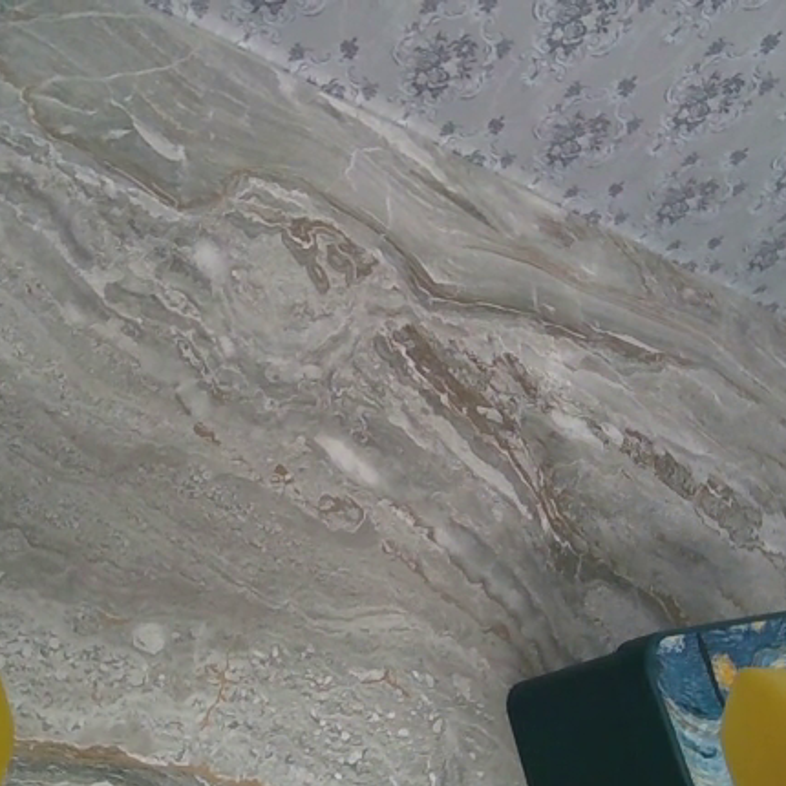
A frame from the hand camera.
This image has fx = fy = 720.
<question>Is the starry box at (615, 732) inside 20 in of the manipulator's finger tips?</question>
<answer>Yes</answer>
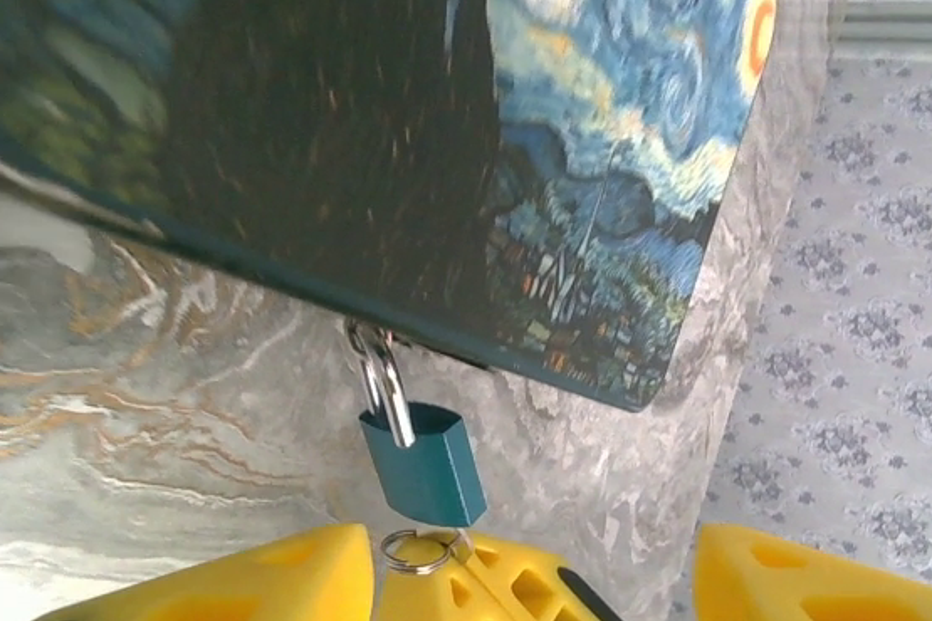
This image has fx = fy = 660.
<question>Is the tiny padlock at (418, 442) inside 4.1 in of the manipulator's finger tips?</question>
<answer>Yes</answer>
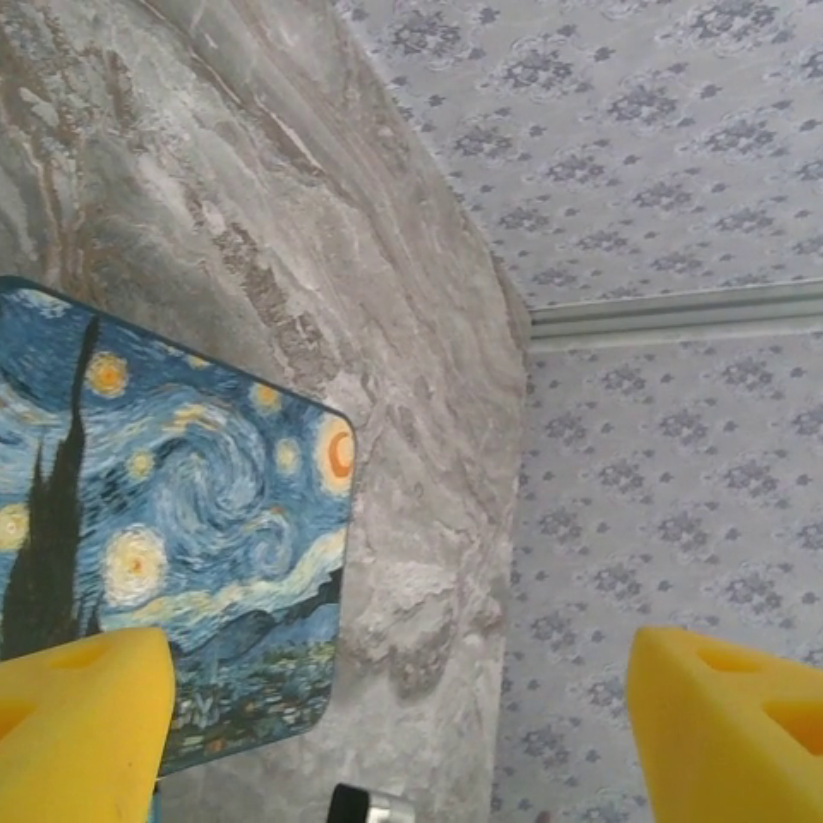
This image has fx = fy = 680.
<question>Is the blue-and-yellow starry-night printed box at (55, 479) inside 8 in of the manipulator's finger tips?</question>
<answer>Yes</answer>
